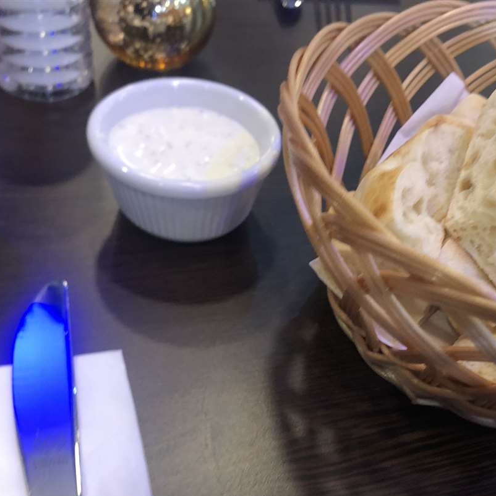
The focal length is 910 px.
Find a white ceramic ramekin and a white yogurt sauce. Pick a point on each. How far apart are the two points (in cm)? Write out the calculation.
White ceramic ramekin: at (178, 195), depth ≈ 39.7 cm
White yogurt sauce: at (183, 145), depth ≈ 43.6 cm
Offset across the image ≈ 3.0 cm
Depth offset = 43.6 − 39.7 = 3.9 cm
Total distance = √(offset across the image² + depth offset²) = √(3.0² + 3.9²) = 4.9 cm
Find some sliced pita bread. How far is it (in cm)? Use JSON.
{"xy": [418, 183], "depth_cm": 37.9}
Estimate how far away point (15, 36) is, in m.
0.473
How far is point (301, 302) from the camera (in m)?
0.427
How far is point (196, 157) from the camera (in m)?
0.432
